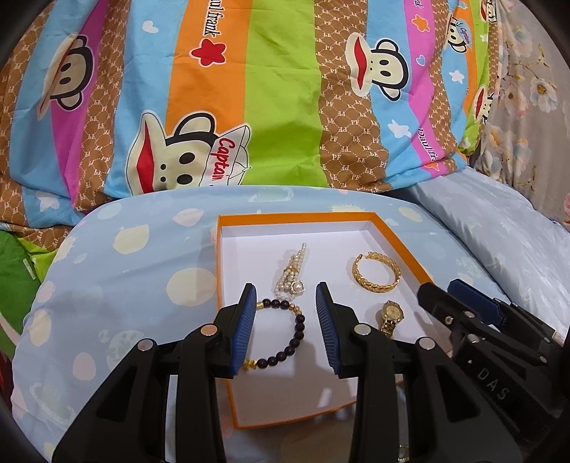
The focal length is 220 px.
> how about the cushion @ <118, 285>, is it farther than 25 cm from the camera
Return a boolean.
false
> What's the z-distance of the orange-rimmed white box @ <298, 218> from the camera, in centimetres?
Roughly 26.2 cm from the viewpoint.
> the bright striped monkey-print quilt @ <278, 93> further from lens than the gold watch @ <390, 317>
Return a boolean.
true
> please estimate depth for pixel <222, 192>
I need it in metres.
It's roughly 0.319 m from the lens.
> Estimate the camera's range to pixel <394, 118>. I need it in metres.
Roughly 0.422 m from the viewpoint.
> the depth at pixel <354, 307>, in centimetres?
Around 19.4 cm.
